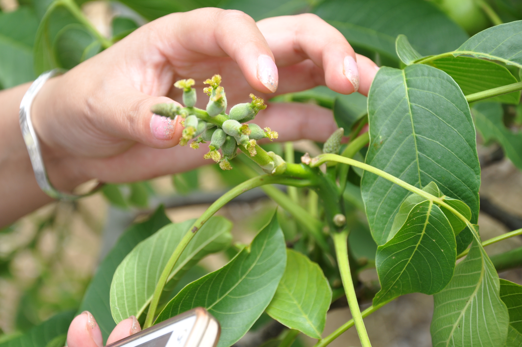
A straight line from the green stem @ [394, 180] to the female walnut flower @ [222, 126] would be 8.3 centimeters long.
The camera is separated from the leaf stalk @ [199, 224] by 23.1 centimeters.
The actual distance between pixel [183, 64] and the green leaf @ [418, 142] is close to 16.6 centimeters.
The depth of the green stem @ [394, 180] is 21.0 centimeters.
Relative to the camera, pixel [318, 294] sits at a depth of 24.6 centimeters.
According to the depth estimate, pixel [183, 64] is 30.6 centimeters from the camera.
